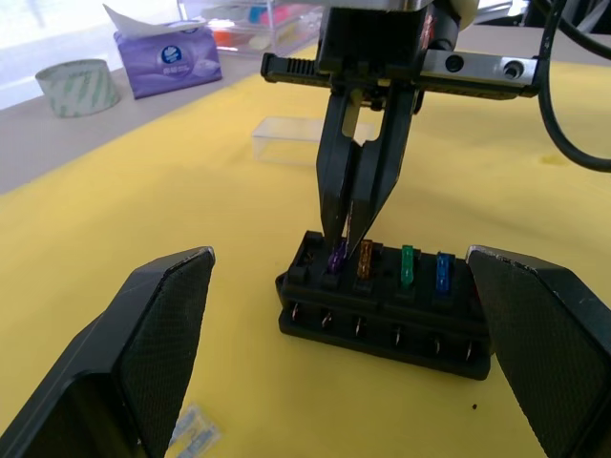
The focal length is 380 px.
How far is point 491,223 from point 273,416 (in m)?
0.17

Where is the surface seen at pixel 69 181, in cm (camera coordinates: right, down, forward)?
(-19.2, -3.7, 30.2)

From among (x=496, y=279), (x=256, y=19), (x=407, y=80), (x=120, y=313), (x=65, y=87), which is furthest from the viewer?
(x=256, y=19)

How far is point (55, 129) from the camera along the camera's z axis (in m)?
0.41

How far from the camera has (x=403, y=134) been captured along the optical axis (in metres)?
0.15

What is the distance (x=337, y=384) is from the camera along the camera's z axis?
0.16 meters

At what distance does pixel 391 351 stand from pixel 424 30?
0.13 meters

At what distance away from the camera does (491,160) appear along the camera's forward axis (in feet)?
0.96

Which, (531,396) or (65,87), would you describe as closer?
(531,396)

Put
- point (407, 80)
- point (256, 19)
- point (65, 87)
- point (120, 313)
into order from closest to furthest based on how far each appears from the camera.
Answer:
1. point (120, 313)
2. point (407, 80)
3. point (65, 87)
4. point (256, 19)

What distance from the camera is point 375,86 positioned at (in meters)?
0.15

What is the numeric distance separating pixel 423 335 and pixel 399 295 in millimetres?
23

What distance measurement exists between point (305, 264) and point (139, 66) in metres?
0.40

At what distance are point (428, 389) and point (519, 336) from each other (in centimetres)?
9.1

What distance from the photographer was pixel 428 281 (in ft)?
0.55

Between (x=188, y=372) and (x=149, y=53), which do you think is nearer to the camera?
(x=188, y=372)

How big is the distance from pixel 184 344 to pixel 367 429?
0.320 feet

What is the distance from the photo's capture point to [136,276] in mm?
76

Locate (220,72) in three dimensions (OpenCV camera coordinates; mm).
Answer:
(-114, -205, 498)

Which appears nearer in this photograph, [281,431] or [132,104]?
[281,431]

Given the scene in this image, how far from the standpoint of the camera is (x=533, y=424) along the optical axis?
0.07m

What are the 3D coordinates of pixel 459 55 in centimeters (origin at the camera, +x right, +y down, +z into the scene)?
(5.7, -6.4, 13.9)

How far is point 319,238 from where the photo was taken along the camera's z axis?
19.2cm
